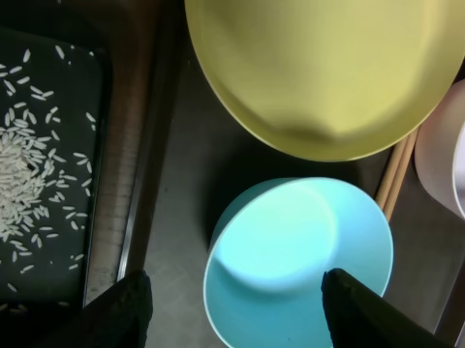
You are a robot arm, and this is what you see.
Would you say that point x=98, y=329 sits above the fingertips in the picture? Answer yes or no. No.
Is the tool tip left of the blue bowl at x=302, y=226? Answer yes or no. Yes.
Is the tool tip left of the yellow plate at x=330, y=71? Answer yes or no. Yes.
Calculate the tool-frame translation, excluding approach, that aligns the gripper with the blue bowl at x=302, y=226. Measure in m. Right: 0.05m / down: 0.06m.
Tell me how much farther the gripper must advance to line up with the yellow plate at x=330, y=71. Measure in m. Around 0.14m.
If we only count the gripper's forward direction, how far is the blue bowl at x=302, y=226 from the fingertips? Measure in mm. Around 116mm.
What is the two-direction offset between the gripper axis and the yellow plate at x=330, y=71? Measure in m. Right: 0.06m / up: 0.04m.
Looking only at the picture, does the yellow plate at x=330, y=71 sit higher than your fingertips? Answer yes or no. Yes.
